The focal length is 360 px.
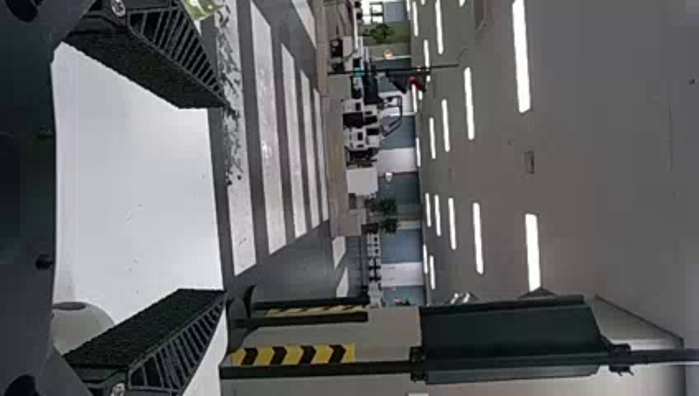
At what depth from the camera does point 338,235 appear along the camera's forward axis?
6.800 m

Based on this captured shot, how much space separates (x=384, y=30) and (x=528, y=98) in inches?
331.17

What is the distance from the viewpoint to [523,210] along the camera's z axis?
13.932ft

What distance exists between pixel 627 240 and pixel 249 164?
110.61 inches

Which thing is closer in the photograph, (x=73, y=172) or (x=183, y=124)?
(x=73, y=172)

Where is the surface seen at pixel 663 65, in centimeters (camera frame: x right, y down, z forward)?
(178.9, -76.2, 206.0)

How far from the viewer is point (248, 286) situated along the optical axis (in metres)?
2.642

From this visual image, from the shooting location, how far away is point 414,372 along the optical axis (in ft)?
4.650

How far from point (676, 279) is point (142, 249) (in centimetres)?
270.9

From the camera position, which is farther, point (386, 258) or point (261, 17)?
point (386, 258)

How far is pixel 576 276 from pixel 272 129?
3107 millimetres

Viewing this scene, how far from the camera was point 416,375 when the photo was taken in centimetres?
142.5

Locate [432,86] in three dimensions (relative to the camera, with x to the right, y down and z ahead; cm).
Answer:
(206.2, -292.0, 950.2)

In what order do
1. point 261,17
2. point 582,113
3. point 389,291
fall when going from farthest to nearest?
point 389,291
point 261,17
point 582,113

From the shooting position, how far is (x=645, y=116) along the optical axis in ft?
7.283

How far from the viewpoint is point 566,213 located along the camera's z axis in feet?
10.683

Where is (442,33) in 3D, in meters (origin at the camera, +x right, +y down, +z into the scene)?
(2.011, -3.741, 8.195)

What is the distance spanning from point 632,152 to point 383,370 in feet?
7.207

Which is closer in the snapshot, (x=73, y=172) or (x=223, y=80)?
(x=73, y=172)

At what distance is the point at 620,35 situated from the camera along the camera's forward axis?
94.42 inches

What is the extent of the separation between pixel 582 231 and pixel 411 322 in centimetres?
166.6

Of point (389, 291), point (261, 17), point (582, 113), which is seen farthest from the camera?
point (389, 291)

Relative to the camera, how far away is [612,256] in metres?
2.627
